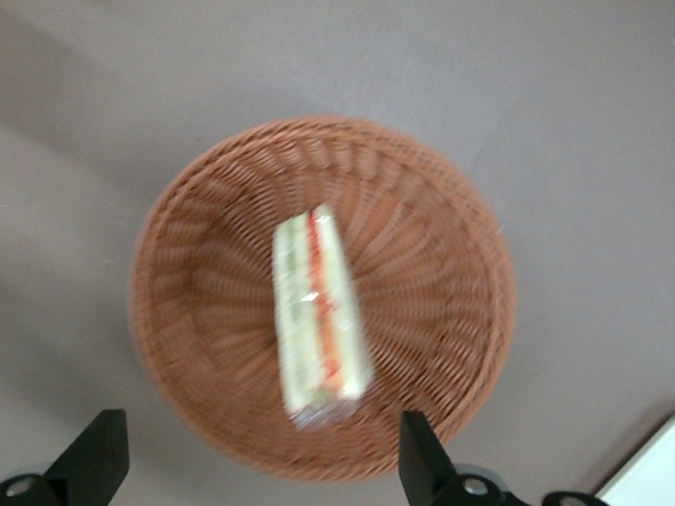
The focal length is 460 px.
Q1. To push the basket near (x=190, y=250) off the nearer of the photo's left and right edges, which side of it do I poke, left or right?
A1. Right

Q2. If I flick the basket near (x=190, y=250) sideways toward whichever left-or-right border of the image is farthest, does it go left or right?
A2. Right

